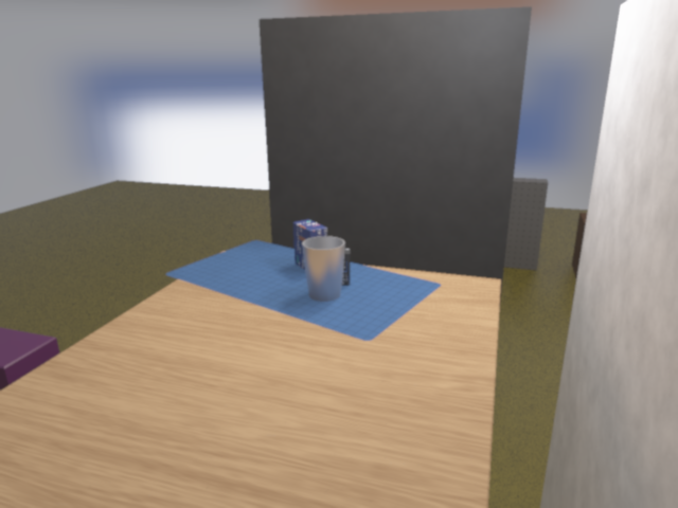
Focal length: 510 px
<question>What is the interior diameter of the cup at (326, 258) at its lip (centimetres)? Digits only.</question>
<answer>8.1</answer>
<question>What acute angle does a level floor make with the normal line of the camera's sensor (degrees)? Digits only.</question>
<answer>20</answer>
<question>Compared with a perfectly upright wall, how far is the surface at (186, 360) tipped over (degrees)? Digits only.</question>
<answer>90</answer>
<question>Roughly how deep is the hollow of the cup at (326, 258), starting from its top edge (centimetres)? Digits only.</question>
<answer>11.3</answer>
